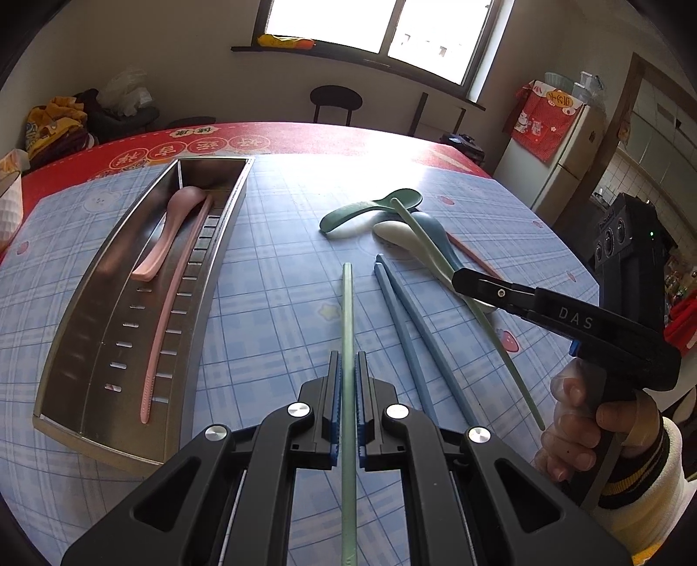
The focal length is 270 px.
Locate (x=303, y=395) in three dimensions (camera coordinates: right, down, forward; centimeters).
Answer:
(-1.5, 3.8, 9.1)

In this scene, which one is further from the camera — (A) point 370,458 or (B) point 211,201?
(B) point 211,201

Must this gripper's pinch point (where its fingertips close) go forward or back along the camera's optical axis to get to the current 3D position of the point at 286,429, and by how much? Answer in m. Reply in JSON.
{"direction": "back", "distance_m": 0.060}

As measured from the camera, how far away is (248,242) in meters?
0.220

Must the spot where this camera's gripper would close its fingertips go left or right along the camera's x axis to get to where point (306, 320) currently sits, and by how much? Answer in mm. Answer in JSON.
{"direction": "left", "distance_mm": 27}

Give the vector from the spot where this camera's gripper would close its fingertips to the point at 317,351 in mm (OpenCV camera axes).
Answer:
(-18, 5, 37)

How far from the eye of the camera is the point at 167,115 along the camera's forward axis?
0.789m

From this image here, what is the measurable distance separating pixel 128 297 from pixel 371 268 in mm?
203

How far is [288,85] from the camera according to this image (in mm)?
936

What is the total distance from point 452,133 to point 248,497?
1.895 meters

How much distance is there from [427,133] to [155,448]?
69.77 inches

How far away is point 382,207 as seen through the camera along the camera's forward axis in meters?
0.278

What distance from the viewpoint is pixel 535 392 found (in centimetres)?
17.9

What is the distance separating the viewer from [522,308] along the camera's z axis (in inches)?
5.32

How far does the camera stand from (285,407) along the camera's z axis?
8.0cm

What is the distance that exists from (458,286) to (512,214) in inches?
15.17

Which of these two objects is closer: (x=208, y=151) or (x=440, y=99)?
(x=208, y=151)

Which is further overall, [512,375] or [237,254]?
[237,254]

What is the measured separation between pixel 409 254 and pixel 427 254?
0.071ft

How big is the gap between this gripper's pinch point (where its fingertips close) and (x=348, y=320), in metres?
0.030

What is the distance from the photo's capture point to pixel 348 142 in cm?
46.7

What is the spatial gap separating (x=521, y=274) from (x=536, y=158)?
64.80 inches

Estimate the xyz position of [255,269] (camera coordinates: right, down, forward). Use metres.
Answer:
(-0.071, -0.016, 0.201)

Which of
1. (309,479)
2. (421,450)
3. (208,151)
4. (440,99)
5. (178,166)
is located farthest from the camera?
(440,99)

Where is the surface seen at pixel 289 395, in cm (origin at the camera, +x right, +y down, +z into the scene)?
(-3.3, 6.1, 14.4)

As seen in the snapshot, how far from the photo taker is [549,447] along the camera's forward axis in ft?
0.393

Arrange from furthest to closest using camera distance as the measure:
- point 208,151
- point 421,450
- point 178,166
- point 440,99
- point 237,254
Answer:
point 440,99
point 208,151
point 178,166
point 237,254
point 421,450
